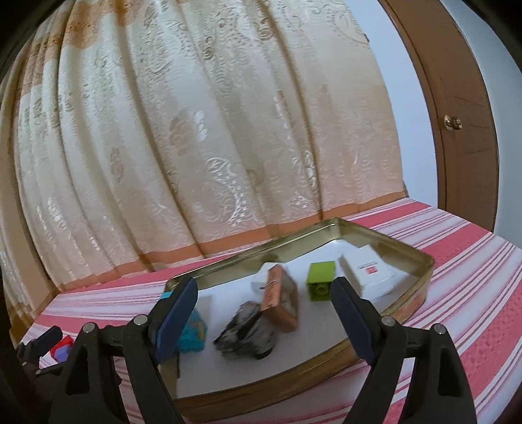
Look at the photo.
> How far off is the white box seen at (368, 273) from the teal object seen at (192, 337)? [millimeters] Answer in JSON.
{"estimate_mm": 202}
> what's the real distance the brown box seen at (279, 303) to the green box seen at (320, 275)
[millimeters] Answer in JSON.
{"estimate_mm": 63}
